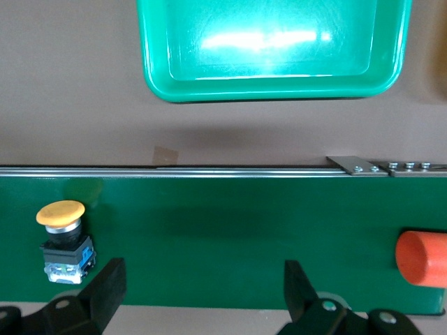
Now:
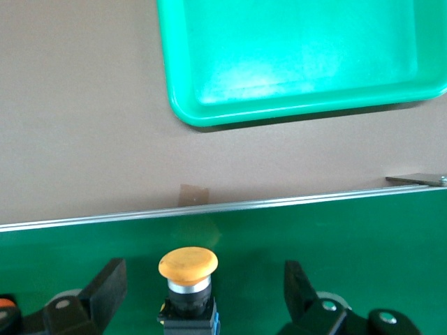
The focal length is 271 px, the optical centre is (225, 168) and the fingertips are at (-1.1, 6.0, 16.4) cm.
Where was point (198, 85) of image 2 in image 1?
[172, 60]
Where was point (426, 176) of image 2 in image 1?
[354, 160]
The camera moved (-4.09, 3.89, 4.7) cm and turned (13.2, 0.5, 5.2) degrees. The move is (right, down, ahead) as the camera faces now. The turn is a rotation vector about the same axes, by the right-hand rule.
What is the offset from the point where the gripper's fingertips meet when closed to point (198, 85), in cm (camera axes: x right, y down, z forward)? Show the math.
In image 1: (172, 60)
Lens distortion: small
Without the rotation = (172, 60) rotated by (-13.2, -0.5, -5.2) degrees = (166, 132)
Disparity in y = 132 − 85 = 47 px
Pixels from centre = 132 − 168 = -36 px
Depth = (focal length × move down − pixels from centre × move ahead) / disparity = (271 × 3.89 − (-36) × 4.7) / 47 = (1054.19 − (-169.2)) / 47 = 1223.39 / 47 = 26.0 cm
Right of the camera = (x − centre x) × depth / focal length = (198 − 225) × 26.0 / 271 = -2.6 cm
Down from the camera = (y − centre y) × depth / focal length = (85 − 168) × 26.0 / 271 = -8.0 cm
From the fingertips = (right, down, depth) − fingertips = (-2.6, -8.0, 26.0) − (-1.1, 6.0, 16.4) = (-1.5, -14.0, 9.6) cm
Would closing now pinch that exact spot? no
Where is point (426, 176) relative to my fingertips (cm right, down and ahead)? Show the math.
In image 1: (354, 160)
Lens distortion: small
Without the rotation = (354, 160) rotated by (-13.2, -0.5, -5.2) degrees = (355, 211)
Disparity in x = 355 − 426 = -71 px
Pixels from centre = 355 − 225 = 130 px
Depth = (focal length × move right − pixels from centre × move ahead) / disparity = (271 × (-4.09) − 130 × 4.7) / (-71) = (-1108.39 − 611) / (-71) = -1719.39 / (-71) = 24.2 cm
Right of the camera ≈ 18.2 cm
Down from the camera ≈ 0.7 cm
From the fingertips = (right, down, depth) − fingertips = (18.2, 0.7, 24.2) − (-1.1, 6.0, 16.4) = (19.3, -5.3, 7.8) cm
Would closing now pinch that exact spot? no
